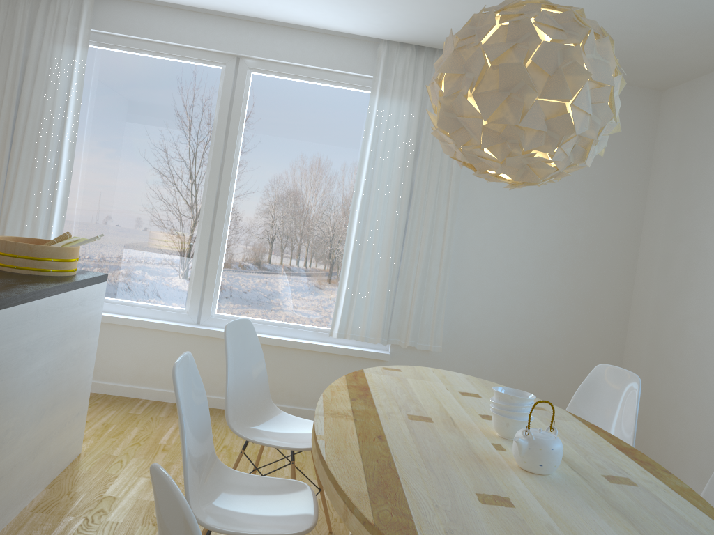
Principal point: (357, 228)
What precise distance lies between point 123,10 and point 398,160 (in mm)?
2156

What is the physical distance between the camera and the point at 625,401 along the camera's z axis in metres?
2.89

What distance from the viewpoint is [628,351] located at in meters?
4.43

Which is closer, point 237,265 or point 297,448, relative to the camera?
point 297,448

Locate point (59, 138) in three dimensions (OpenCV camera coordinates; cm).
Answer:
(-202, -61, 419)

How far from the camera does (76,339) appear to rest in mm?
2914

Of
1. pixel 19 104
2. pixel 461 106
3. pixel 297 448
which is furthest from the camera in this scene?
pixel 19 104

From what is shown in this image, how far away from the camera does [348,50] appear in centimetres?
434

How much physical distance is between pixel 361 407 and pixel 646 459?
101 centimetres

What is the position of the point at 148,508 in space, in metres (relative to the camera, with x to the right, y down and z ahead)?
(-0.93, 1.25, 2.76)

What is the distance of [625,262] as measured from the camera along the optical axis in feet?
14.7

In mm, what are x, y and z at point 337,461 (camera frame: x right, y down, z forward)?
(-53, 643, 1703)

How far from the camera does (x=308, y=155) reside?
14.5 ft

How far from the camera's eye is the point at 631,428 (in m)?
2.79

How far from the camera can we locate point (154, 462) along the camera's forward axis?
3.25 meters

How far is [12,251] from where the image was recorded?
110 inches

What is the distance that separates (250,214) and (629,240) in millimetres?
2750

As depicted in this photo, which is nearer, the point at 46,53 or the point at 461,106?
the point at 461,106

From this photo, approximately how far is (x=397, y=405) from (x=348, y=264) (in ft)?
6.47

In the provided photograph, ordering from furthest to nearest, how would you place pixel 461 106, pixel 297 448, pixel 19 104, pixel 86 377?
pixel 19 104 > pixel 86 377 > pixel 297 448 > pixel 461 106

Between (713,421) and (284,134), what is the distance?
10.5 feet

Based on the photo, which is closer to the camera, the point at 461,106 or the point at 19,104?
the point at 461,106

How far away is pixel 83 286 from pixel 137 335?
1448mm
